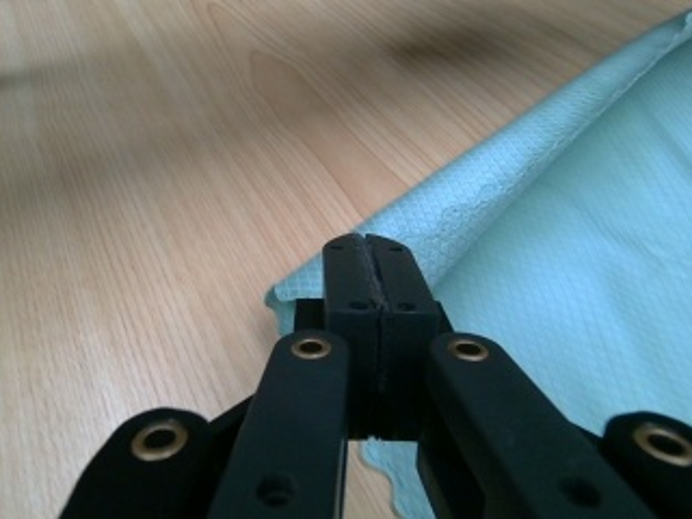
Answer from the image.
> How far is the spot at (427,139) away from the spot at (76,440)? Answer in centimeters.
15.7 cm
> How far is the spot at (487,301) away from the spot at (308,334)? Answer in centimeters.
8.5 cm
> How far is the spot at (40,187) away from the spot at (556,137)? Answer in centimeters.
19.6 cm
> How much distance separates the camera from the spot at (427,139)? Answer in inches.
7.5 in
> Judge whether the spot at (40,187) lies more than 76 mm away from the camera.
yes
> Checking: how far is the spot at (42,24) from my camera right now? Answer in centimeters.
24.5 cm
